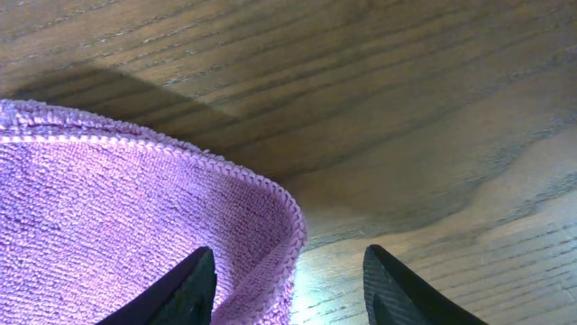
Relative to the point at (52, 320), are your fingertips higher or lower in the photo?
The fingertips are higher in the photo.

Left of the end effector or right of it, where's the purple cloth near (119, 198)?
Easy: left.

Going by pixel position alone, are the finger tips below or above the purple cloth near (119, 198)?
The finger tips appear below the purple cloth near (119, 198) in the picture.

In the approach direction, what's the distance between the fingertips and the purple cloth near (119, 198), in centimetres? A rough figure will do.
About 2 centimetres.

